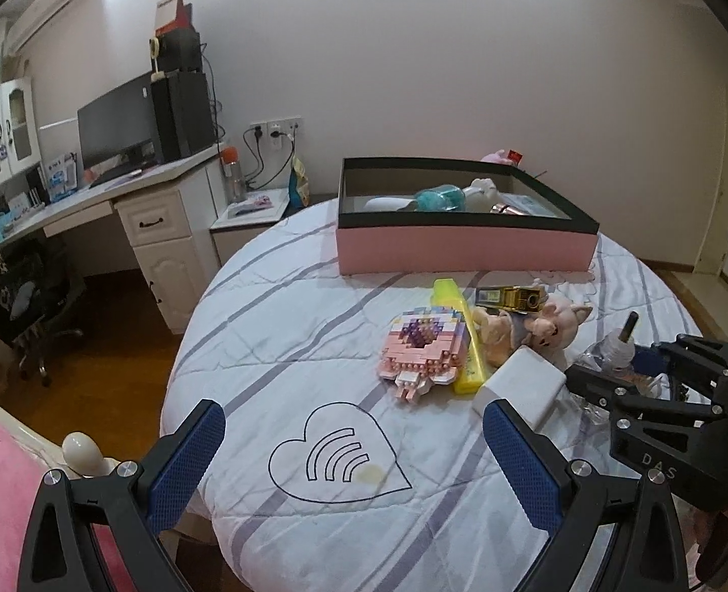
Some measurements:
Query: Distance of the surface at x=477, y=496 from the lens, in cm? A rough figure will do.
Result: Somewhere near 12 cm.
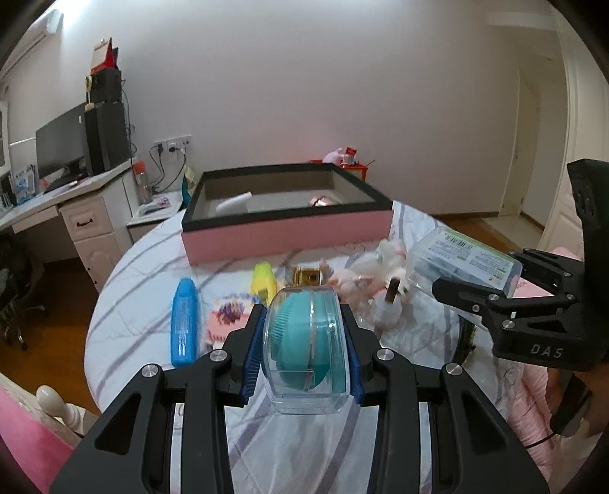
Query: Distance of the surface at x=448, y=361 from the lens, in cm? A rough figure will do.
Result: Somewhere near 15 cm.
